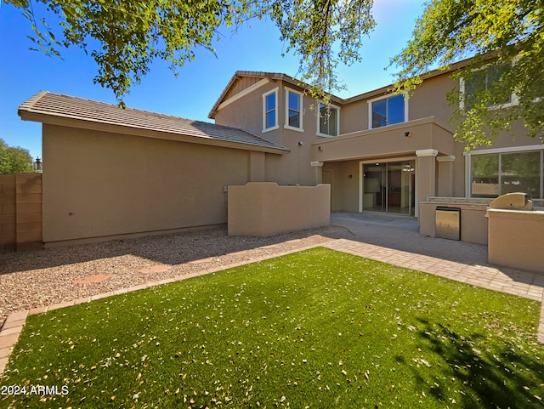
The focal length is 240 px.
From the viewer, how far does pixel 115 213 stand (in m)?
8.10

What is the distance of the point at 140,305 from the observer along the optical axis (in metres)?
3.77

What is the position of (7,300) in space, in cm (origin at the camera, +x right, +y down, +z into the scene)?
(-440, 160, 400)

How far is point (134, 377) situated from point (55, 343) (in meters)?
1.32

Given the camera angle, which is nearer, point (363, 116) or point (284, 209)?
point (284, 209)

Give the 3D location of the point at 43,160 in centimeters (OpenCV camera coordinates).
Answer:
(-655, -127, 690)

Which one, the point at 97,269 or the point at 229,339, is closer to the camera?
the point at 229,339

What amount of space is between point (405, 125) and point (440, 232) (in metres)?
4.86

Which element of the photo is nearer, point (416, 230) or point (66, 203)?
point (66, 203)

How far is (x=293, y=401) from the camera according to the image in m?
2.14

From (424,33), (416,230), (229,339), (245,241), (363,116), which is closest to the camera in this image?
(229,339)

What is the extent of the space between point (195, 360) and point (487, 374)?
9.99 ft

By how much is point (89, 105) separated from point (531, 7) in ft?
40.8

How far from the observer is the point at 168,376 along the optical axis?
2373 millimetres

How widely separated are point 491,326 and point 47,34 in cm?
793

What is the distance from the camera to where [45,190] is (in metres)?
6.88

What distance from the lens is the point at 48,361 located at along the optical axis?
2.55 m

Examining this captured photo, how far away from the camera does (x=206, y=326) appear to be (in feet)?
10.5

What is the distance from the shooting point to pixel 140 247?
24.9 feet

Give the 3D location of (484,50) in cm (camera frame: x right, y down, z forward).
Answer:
(514, -371, 580)

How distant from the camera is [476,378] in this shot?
2414 millimetres

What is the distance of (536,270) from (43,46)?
10.5 metres

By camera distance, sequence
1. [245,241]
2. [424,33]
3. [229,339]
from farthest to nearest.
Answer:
[245,241], [424,33], [229,339]
